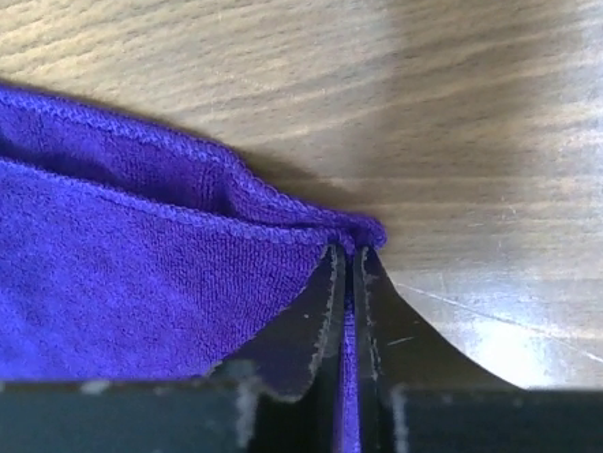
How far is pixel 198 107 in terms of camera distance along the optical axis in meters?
0.157

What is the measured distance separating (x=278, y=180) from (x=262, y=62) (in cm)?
3.4

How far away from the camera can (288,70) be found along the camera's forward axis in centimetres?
14.1

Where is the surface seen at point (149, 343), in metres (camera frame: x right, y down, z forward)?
(-0.065, 0.050, 0.228)

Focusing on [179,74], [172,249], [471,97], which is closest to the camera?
[471,97]

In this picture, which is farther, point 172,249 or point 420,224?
point 172,249

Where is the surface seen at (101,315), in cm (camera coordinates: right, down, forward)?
(-8.8, 4.0, 23.6)

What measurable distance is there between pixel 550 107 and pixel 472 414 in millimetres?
110

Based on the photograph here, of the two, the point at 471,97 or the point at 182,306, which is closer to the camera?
the point at 471,97

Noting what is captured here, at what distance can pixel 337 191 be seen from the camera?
15.3 centimetres

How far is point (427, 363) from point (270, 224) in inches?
3.73

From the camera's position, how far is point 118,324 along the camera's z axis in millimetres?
234

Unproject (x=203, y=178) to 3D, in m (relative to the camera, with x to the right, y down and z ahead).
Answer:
(-0.030, -0.015, 0.168)

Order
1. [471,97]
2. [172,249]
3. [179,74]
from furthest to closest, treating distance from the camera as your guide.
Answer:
[172,249] > [179,74] > [471,97]

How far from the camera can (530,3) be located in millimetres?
116

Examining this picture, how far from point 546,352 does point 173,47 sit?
0.143 metres

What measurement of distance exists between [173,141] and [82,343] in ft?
0.463

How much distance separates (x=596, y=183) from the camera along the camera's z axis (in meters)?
0.130

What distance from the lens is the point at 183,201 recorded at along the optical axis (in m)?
0.182

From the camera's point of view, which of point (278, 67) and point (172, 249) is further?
point (172, 249)

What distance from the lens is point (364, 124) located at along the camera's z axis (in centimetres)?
13.9

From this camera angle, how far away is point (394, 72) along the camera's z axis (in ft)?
0.428
